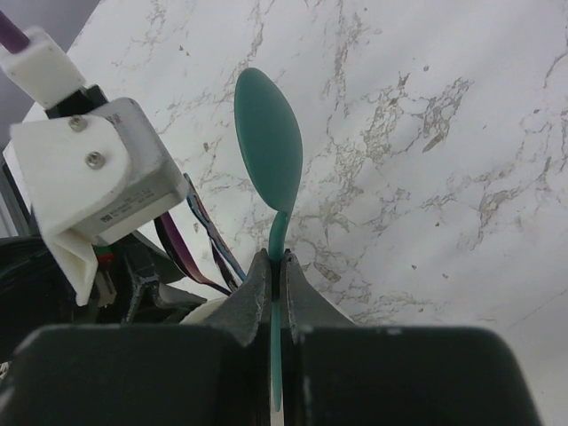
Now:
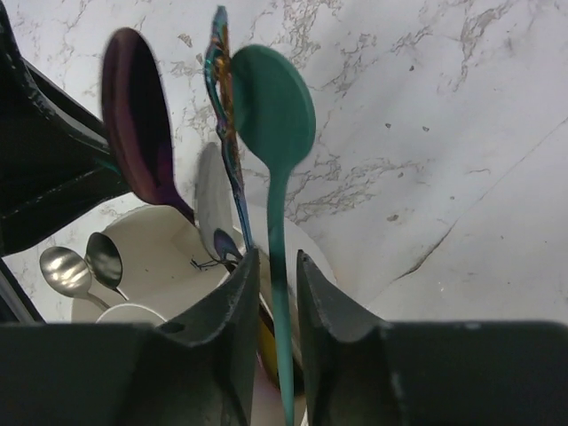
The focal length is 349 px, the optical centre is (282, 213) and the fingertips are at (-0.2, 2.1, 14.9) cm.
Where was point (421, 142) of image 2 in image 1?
[440, 286]
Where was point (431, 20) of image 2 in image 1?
[456, 189]
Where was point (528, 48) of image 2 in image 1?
[534, 228]
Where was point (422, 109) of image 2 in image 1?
[443, 259]
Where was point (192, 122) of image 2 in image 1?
[250, 231]
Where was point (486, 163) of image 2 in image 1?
[494, 315]
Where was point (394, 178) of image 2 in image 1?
[415, 312]
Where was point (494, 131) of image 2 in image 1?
[503, 290]
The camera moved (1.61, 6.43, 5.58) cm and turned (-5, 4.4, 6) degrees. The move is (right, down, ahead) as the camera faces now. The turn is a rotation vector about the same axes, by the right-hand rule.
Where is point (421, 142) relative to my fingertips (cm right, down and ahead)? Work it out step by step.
Match in image 1: (440, 286)
Lens distortion: small
Without the rotation = (440, 286) rotated by (5, -4.4, -6) degrees = (412, 238)
Shift in y = 238 - 142 = 96 px
Pixels from centre = 238 - 213 = 25 px
Depth = (focal length · move down - pixels from centre · move ahead) / shift = (349 · 6.43 - 25 · 5.58) / 96 = (2244.07 - 139.5) / 96 = 2104.57 / 96 = 21.9 cm
Right of the camera = (x - centre x) · depth / focal length = (421 - 282) · 21.9 / 349 = 8.7 cm
Down from the camera = (y - centre y) · depth / focal length = (142 - 213) · 21.9 / 349 = -4.5 cm
Offset = (right, down, depth) - fingertips = (8.7, -4.5, 21.9) - (-0.2, 2.1, 14.9) = (8.9, -6.6, 7.0) cm
Would closing now pinch that exact spot? no
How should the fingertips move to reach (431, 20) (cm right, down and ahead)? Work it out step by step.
Match in image 1: (456, 189)
Lens distortion: small
Without the rotation = (456, 189) rotated by (5, -4.4, -6) degrees = (421, 143)
Shift in y = 143 - 20 = 123 px
Pixels from centre = 143 - 213 = -70 px
Depth = (focal length · move down - pixels from centre · move ahead) / shift = (349 · 6.43 - (-70) · 5.58) / 123 = (2244.07 - (-390.6)) / 123 = 2634.67 / 123 = 21.4 cm
Right of the camera ≈ 9.3 cm
Down from the camera ≈ -12.0 cm
Offset = (right, down, depth) - fingertips = (9.3, -12.0, 21.4) - (-0.2, 2.1, 14.9) = (9.5, -14.1, 6.5) cm
Would closing now pinch that exact spot? no
